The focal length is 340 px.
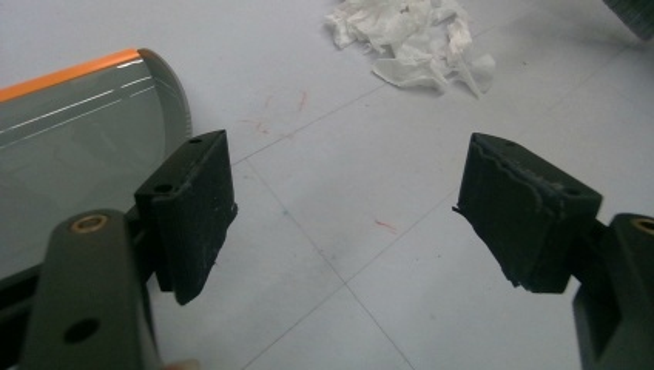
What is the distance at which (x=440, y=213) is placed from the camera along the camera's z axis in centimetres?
19.4

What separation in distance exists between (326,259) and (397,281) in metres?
0.038

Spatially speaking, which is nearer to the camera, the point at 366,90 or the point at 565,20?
the point at 366,90

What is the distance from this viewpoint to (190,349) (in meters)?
0.139

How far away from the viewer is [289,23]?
0.862 feet

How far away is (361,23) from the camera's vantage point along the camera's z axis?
25.4cm

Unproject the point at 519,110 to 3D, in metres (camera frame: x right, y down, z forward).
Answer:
(0.146, -0.056, 0.250)

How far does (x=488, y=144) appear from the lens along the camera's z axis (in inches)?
3.81

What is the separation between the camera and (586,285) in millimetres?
72

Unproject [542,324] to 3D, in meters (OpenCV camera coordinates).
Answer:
(0.114, 0.074, 0.173)

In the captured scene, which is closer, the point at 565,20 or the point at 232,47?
the point at 232,47

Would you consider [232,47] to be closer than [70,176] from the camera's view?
No

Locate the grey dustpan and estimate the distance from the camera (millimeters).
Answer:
(73,145), 179 millimeters

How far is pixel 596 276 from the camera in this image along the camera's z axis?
2.76 inches

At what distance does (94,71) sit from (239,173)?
4.58 inches

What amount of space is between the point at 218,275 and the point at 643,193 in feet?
0.917

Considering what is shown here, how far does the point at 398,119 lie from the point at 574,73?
183 millimetres

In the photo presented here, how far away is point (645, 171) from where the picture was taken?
0.237m
